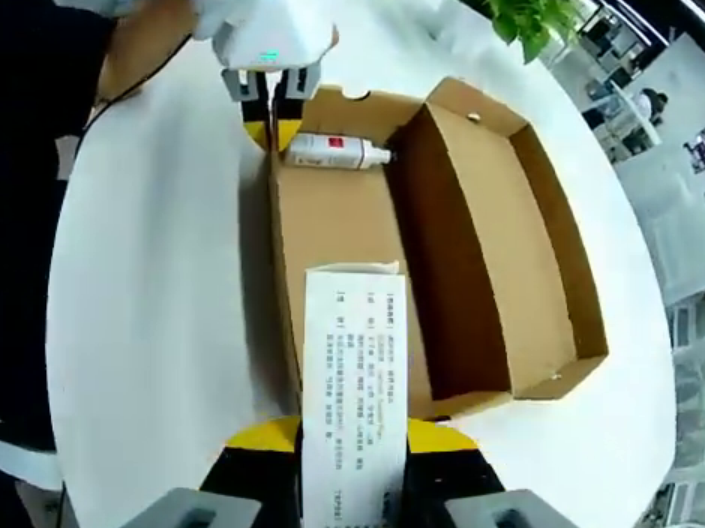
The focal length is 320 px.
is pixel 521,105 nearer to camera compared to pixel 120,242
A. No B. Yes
A. No
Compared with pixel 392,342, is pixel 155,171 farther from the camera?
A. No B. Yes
B. Yes
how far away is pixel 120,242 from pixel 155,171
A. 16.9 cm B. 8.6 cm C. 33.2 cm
B. 8.6 cm
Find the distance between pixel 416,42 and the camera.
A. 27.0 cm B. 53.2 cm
B. 53.2 cm
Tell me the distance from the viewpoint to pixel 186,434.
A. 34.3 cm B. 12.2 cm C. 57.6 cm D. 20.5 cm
D. 20.5 cm
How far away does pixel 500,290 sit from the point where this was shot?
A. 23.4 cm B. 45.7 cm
A. 23.4 cm
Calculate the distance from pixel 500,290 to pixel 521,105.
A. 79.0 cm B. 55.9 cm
B. 55.9 cm
